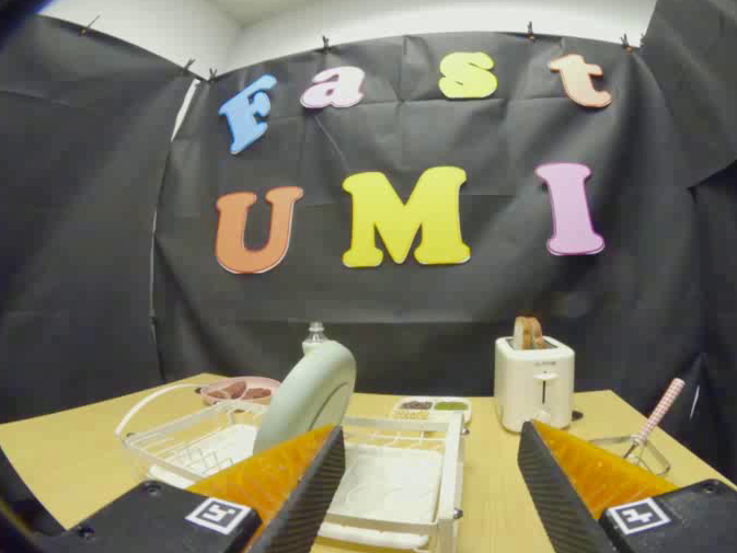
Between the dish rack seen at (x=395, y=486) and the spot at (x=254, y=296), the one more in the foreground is the dish rack seen at (x=395, y=486).
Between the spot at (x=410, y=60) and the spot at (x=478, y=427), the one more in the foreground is the spot at (x=478, y=427).
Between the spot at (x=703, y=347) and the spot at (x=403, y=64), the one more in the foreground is the spot at (x=703, y=347).
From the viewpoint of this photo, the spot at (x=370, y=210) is 0.984 metres away.
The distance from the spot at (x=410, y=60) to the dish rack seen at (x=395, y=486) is 1.329 metres.
